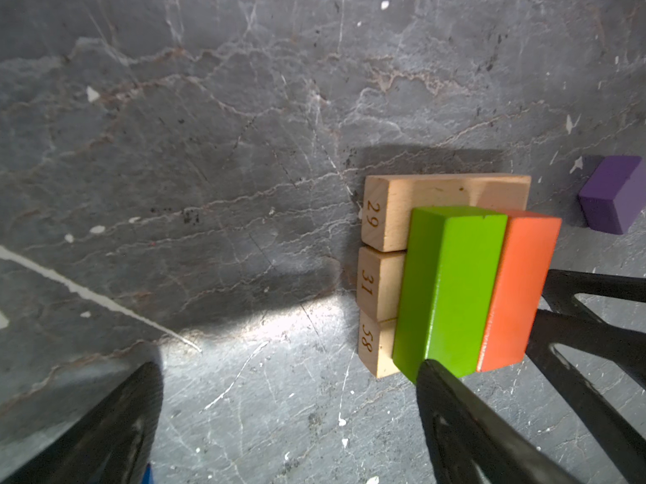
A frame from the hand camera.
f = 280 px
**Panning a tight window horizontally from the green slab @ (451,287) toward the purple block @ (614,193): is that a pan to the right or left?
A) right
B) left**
A)

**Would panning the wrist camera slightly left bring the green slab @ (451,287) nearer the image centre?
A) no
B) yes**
A)

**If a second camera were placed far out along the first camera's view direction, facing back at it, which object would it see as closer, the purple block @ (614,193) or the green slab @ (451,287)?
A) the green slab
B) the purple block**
B)

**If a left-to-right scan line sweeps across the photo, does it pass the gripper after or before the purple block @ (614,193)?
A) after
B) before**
B)

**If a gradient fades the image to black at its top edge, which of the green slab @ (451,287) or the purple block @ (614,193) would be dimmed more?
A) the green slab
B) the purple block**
B)

